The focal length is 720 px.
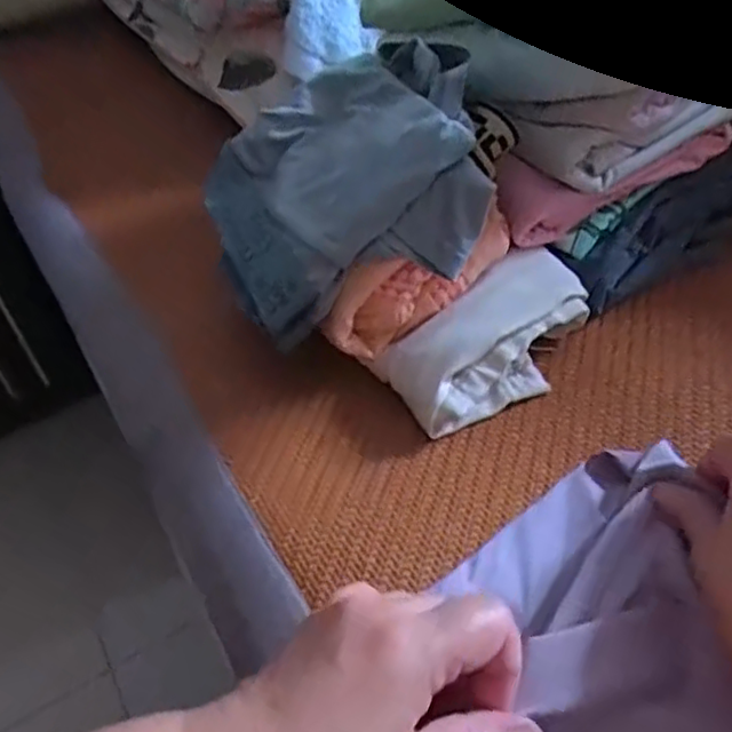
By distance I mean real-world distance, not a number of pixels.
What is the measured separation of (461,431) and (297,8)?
0.37 metres

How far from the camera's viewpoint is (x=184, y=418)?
1.391 feet

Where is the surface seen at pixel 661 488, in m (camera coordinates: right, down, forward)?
(0.137, 0.057, 0.333)

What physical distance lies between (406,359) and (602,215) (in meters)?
0.16

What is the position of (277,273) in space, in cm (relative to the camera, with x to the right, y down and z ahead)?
(-4.9, -5.1, 39.9)

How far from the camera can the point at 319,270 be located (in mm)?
390

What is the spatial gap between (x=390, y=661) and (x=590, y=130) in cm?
31.2

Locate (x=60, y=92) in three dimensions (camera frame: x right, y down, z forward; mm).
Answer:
(-318, -285, 749)

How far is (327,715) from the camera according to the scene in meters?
0.22

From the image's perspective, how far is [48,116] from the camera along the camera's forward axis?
0.73 metres

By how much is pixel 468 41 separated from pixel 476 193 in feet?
0.47

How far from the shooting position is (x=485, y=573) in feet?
1.07

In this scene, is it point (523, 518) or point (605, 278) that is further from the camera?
point (605, 278)

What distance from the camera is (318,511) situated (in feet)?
1.21

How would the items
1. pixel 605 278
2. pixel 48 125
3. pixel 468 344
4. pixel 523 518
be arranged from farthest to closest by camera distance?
pixel 48 125
pixel 605 278
pixel 468 344
pixel 523 518

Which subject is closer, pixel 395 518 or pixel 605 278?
pixel 395 518

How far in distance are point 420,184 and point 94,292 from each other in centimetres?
28.2

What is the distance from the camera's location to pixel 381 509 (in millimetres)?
366

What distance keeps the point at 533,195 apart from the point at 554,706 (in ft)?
0.92

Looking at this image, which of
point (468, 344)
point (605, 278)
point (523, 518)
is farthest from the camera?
point (605, 278)

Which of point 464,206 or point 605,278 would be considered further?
point 605,278

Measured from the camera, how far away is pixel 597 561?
0.32 metres

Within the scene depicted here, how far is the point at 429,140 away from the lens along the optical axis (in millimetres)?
360
